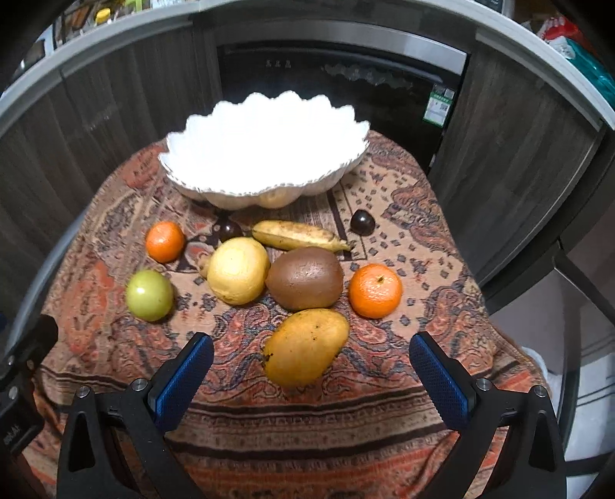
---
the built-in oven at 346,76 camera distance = 371 millimeters
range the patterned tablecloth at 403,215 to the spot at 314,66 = 391 millimeters
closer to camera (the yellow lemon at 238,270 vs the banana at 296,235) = the yellow lemon
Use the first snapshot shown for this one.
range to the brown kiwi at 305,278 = 177 millimeters
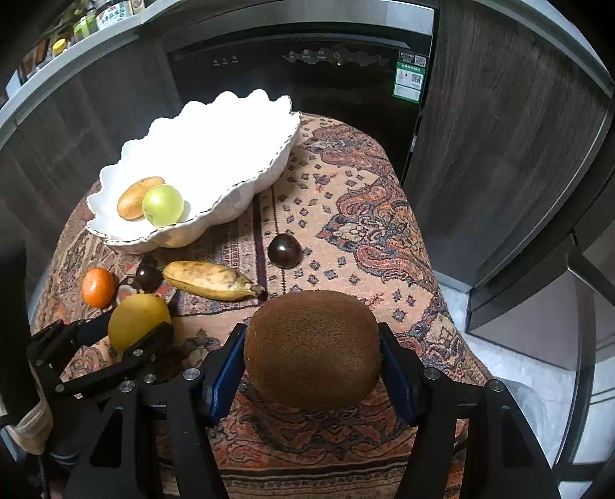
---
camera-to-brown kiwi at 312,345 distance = 83 millimeters
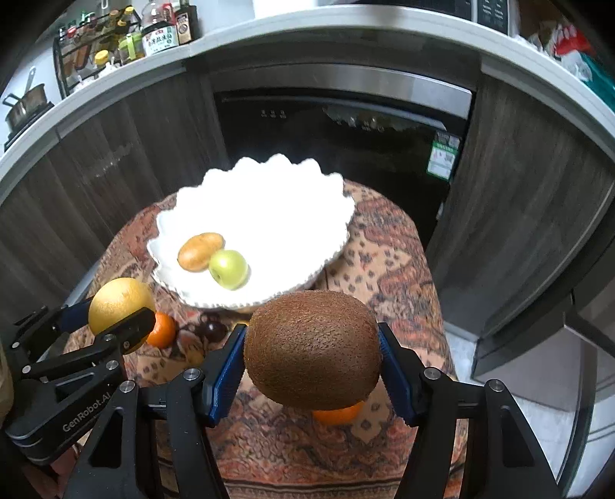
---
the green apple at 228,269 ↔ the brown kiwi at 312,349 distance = 214 millimeters
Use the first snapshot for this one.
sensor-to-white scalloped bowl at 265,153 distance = 332 millimeters
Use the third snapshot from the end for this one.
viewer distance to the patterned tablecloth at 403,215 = 277 millimeters
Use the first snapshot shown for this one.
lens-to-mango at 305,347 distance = 160 millimeters
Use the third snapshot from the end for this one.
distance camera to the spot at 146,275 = 178 millimeters
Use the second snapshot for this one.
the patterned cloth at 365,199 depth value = 235 millimeters
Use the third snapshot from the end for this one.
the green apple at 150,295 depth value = 173 millimeters
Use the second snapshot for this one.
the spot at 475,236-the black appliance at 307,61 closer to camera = the black appliance at 307,61
